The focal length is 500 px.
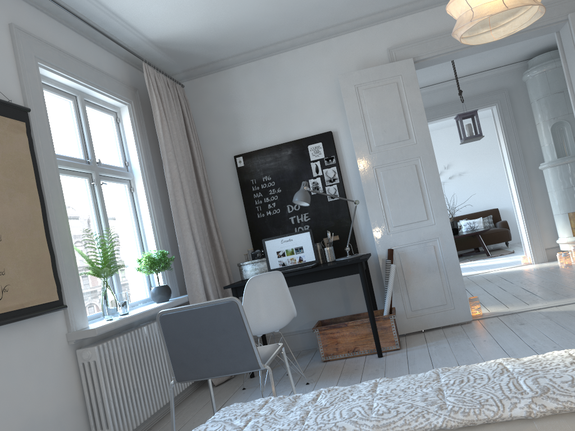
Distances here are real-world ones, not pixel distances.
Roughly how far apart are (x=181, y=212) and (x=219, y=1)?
162 cm

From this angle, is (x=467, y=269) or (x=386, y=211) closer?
(x=386, y=211)

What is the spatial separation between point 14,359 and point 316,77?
338cm

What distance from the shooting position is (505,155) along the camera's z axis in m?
7.20

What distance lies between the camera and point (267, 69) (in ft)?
15.4

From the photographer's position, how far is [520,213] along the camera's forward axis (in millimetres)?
7075

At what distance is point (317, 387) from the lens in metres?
3.34

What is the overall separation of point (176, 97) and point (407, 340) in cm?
292

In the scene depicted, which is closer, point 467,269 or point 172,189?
point 172,189

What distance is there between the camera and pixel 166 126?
4.04 meters

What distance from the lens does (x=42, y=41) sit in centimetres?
306

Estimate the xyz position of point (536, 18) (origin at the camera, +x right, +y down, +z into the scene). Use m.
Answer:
(0.92, -0.76, 1.84)

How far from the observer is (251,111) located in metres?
4.73

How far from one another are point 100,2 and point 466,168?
30.4 feet

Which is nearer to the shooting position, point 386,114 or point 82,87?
point 82,87

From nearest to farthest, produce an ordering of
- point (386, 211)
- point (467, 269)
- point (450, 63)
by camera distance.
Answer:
point (386, 211), point (450, 63), point (467, 269)

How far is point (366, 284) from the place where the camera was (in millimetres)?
3780

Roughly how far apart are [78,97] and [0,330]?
72.1 inches

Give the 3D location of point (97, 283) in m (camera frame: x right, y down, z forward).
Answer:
(-1.27, 0.39, 3.32)

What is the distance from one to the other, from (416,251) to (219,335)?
246cm

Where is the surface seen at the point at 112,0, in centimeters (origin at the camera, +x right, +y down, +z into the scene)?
(-117, -150, 333)

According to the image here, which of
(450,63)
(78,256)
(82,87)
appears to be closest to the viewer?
(78,256)

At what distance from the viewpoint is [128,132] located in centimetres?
401
